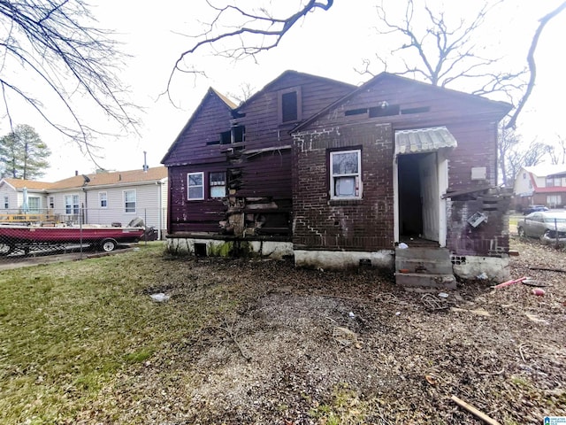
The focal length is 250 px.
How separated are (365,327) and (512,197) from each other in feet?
15.0

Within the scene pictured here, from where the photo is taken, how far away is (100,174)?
23.1 meters

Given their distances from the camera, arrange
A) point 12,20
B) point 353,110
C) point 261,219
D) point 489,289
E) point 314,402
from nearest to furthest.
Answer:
point 314,402 → point 12,20 → point 489,289 → point 353,110 → point 261,219

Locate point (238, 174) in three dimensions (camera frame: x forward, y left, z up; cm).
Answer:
(991, 176, 148)

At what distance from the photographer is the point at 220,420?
7.13 feet

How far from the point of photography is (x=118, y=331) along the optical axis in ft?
12.8

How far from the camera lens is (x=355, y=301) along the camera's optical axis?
192 inches

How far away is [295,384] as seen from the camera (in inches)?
102

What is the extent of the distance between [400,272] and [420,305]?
122 centimetres

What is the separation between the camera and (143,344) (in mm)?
3477

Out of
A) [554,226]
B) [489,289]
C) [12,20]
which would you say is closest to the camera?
[12,20]

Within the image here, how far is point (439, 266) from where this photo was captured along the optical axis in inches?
220

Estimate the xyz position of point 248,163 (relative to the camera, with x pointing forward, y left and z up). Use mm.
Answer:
(9734, 1319, 1901)

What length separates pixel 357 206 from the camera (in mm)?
6656

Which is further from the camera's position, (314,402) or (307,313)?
(307,313)

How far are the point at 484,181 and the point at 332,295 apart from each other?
14.4ft

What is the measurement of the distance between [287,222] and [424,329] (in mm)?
5778

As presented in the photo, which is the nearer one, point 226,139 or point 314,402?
point 314,402

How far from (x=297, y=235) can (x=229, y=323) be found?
3.67m

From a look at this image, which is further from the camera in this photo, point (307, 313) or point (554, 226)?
point (554, 226)

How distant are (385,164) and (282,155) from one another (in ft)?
12.9

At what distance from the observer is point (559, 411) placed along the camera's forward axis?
2193 millimetres

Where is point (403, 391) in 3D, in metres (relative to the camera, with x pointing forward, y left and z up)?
(2.47, -1.18, -1.76)
